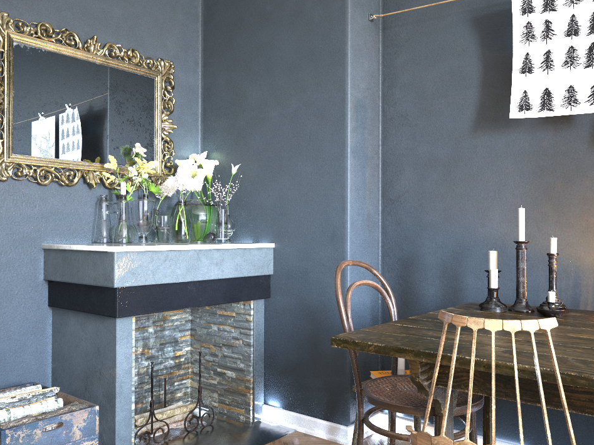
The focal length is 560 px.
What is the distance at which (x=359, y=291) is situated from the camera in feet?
9.23

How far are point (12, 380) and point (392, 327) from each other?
183cm

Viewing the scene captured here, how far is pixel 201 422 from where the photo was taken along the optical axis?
9.50 feet

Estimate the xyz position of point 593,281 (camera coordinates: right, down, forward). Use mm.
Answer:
(1236, 245, 2327)

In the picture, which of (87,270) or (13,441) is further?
(87,270)

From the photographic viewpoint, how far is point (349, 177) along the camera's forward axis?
2.75 metres

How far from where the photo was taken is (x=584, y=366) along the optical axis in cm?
128

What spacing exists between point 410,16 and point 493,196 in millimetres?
1038

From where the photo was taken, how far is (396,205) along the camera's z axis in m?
2.92

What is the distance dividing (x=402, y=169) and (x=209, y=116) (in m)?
1.25

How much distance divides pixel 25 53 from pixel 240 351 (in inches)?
72.3

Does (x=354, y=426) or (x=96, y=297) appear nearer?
(x=96, y=297)

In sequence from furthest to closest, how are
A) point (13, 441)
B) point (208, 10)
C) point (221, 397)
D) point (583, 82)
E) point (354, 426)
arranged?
1. point (208, 10)
2. point (221, 397)
3. point (354, 426)
4. point (583, 82)
5. point (13, 441)

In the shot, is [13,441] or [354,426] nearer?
[13,441]

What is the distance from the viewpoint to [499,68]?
259cm

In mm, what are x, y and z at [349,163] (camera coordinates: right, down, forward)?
(257, -290, 2754)

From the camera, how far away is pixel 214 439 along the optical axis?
2.73 m

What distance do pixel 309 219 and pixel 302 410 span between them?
101cm

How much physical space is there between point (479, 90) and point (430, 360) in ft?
5.39

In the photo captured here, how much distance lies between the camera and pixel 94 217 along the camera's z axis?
2.88 meters

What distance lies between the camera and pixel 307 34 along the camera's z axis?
293 cm

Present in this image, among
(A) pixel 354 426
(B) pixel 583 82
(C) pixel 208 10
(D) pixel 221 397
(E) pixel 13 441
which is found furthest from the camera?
(C) pixel 208 10

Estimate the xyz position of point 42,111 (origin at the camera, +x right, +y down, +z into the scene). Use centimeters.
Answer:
(-121, -53, 266)
